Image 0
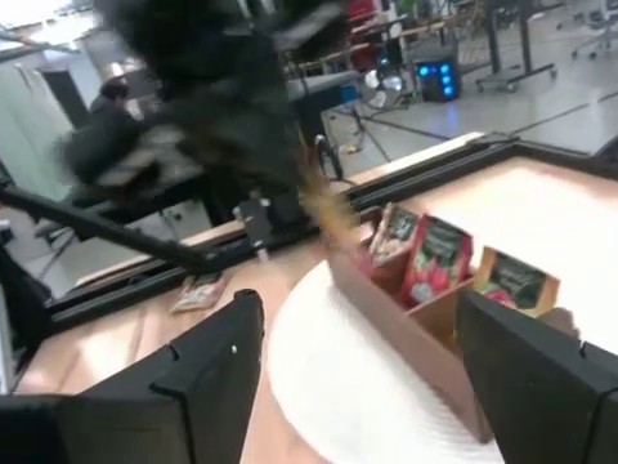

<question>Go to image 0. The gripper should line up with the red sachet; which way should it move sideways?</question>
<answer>Right</answer>
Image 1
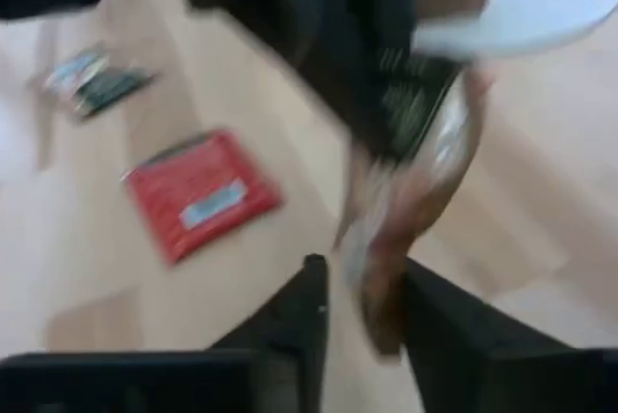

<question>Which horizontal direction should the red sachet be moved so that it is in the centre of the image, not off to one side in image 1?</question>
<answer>Right</answer>
